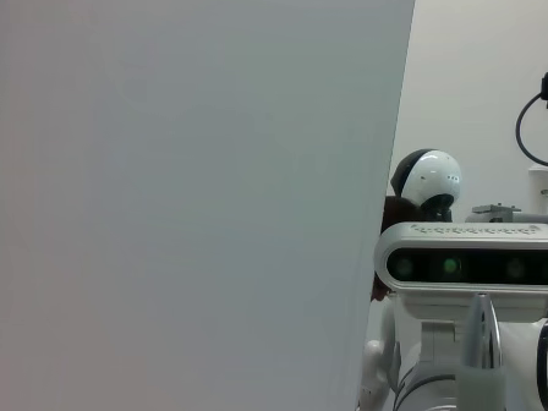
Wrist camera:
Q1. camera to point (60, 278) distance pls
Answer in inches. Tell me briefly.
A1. The camera sees point (60, 278) at a depth of 27.9 inches.

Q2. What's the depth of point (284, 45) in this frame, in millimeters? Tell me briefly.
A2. The distance from the camera to point (284, 45) is 702 millimeters.

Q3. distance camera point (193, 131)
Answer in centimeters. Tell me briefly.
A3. The camera is separated from point (193, 131) by 70.5 centimeters.

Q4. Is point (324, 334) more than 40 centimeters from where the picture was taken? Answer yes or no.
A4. Yes.

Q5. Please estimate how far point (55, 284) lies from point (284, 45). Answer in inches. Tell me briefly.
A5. The distance separating point (55, 284) and point (284, 45) is roughly 12.2 inches.

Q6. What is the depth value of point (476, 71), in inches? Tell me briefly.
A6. Point (476, 71) has a depth from the camera of 102.1 inches.

